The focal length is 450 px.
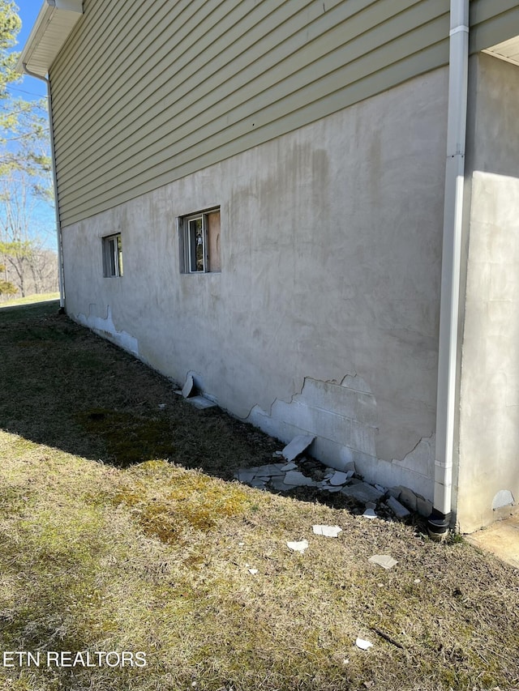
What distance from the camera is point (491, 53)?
279cm

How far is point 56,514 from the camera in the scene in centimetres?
341

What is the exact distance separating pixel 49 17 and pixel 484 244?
34.7 feet

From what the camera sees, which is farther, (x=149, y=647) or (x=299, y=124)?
(x=299, y=124)

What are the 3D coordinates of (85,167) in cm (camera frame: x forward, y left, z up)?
(979, 376, 386)

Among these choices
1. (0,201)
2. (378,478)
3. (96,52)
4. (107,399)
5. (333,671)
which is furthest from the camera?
(0,201)

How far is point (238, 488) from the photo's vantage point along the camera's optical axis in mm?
3887

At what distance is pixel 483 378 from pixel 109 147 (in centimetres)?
808

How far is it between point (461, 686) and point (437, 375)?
174 cm

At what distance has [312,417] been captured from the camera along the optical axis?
14.2 feet

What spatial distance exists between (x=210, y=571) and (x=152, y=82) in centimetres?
687

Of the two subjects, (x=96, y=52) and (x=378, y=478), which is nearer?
(x=378, y=478)

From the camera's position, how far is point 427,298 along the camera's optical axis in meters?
3.15

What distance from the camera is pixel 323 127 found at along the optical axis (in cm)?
391

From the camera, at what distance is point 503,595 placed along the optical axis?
8.17 ft

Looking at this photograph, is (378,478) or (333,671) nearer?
(333,671)

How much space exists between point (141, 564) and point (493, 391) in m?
2.59

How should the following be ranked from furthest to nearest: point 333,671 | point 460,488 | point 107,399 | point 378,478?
point 107,399, point 378,478, point 460,488, point 333,671

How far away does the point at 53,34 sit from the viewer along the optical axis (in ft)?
32.9

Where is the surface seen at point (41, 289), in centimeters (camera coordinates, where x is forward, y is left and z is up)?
(3434, 1651, 424)

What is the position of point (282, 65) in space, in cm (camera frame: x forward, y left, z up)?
(432, -22, 268)

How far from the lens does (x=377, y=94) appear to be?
134 inches

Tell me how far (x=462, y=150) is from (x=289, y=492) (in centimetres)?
282
